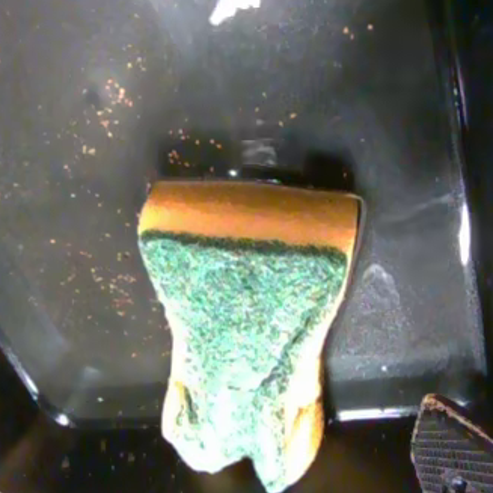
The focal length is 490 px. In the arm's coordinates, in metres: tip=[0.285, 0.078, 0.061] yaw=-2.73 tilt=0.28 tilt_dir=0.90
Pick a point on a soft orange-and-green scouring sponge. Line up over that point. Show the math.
Soft orange-and-green scouring sponge: pixel (244, 241)
Where the gripper would land: (216, 295)
Gap right in the picture ≈ 0.005 m
Gap up in the picture ≈ 0.015 m
Picture right, in the arm's axes = (cos(yaw), sin(yaw)) = (cos(-2.73), sin(-2.73)) = (-0.916, -0.400)
Picture up, in the arm's axes = (-sin(yaw), cos(yaw)) = (0.400, -0.916)
Move = gap right * picture right + gap up * picture up = 0.005 * (-0.916, -0.400) + 0.015 * (0.400, -0.916) = (0.001, -0.016) m
New position = tip + move = (0.285, 0.078) + (0.001, -0.016) = (0.286, 0.062) m
Distance to move = sqrt(0.001^2 + (-0.016)^2) = 0.016 m
Already lined up (within 0.02 m)? 0.016 < 0.02, so yes
